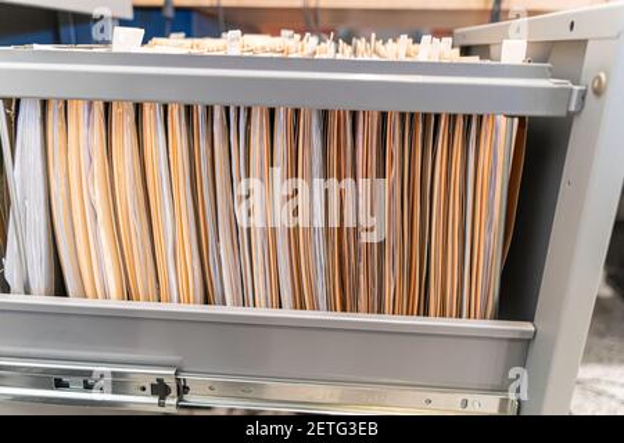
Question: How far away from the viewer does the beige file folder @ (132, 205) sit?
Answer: 52.2 cm

